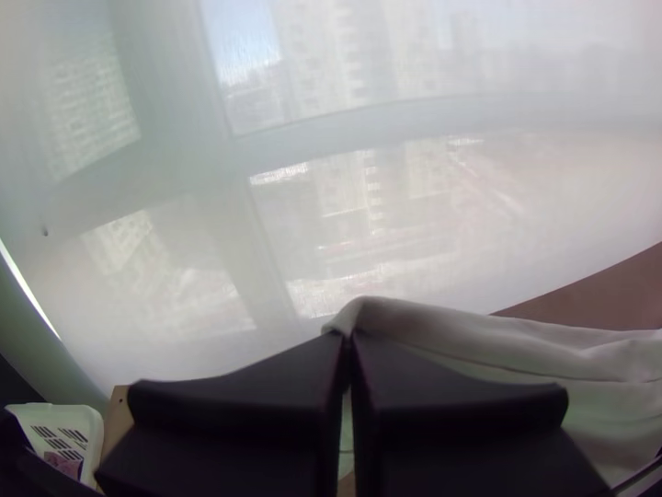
Question: Say which is more distant from the camera: the point at (419, 77) or the point at (386, 242). Answer in a sentence.
Answer: The point at (386, 242) is the more distant one.

Question: the point at (74, 253) further from lens than the point at (115, 331)
Answer: nope

Question: What's the range from the camera to the point at (456, 153)? Answer in a sentence.
Answer: The depth is 44.9cm.

Question: Please compute the straight-line distance between the point at (222, 36) and the point at (74, 253). Answer in a sentence.
Answer: It comes to 47.4cm.

Question: depth check: the point at (432, 251) beyond the point at (222, 36)?
Answer: yep

Question: Compute the norm of the vector from the point at (386, 242) to the point at (432, 251). Tell me briefly.
Answer: Looks like 8.9cm.

